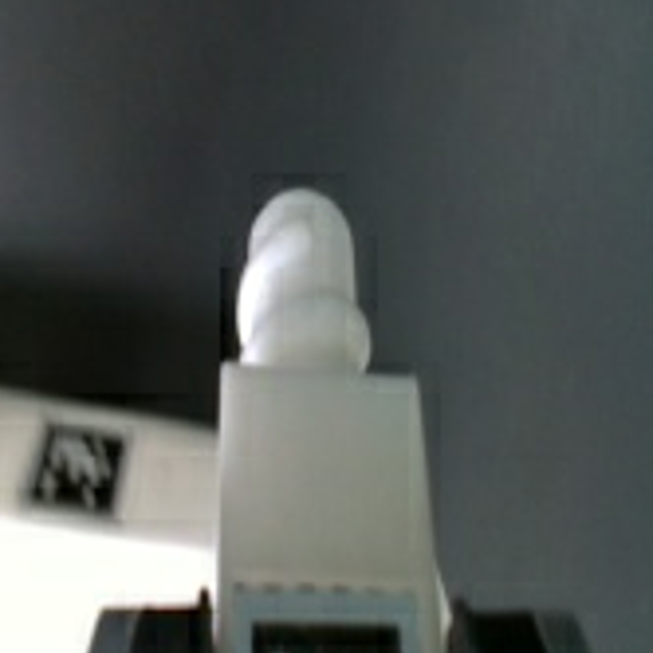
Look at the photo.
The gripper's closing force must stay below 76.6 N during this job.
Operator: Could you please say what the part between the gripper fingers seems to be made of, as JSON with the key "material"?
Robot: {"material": "plastic"}
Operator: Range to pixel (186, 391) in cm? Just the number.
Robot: 18
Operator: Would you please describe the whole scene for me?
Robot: A white, block-shaped part with a rounded, screw-like end sits between dark gripper fingers at the bottom of the view. To the left is a blurry, pale object with a black-and-white square marker on it. The background is a plain, dark grey surface.
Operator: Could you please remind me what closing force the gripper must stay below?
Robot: 76.6 N
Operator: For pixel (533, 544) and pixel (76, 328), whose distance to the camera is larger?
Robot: pixel (533, 544)
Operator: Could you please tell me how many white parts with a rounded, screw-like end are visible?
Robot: Just one
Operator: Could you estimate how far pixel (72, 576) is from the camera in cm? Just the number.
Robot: 19
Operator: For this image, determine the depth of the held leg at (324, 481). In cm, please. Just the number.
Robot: 8
